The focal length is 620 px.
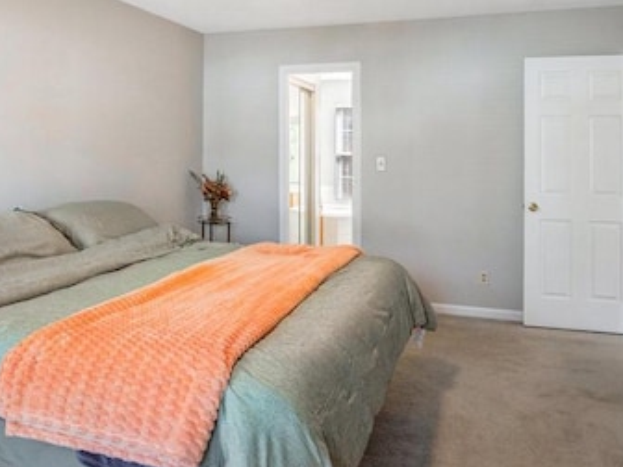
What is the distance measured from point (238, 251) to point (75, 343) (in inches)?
69.2

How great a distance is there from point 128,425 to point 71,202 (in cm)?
240

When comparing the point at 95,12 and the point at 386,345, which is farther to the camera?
the point at 95,12

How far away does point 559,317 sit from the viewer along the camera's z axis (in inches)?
195

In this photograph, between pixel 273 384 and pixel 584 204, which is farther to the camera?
pixel 584 204

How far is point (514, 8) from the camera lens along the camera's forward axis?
480 cm

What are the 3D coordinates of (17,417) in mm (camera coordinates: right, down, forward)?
(-882, 553, 1811)

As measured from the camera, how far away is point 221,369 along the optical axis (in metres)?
1.74

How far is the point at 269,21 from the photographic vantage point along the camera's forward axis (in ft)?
16.6

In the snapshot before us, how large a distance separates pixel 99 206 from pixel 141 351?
84.1 inches

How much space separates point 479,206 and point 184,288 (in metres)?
3.20

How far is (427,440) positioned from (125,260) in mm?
1665

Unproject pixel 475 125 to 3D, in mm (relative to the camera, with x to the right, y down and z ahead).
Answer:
(1276, -871, 5084)

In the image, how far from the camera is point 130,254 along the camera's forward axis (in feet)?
10.5

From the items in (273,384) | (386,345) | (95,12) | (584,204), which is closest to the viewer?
(273,384)

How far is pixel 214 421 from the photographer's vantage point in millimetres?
1676

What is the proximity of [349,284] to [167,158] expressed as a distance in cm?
275

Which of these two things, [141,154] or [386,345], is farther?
[141,154]

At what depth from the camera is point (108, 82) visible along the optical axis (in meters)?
4.24

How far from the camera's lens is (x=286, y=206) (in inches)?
220

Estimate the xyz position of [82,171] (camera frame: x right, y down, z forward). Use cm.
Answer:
(-155, -42, 403)

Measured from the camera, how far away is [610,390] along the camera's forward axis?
3.75 m

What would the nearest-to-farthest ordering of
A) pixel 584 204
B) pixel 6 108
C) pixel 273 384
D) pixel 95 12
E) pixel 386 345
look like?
pixel 273 384
pixel 386 345
pixel 6 108
pixel 95 12
pixel 584 204
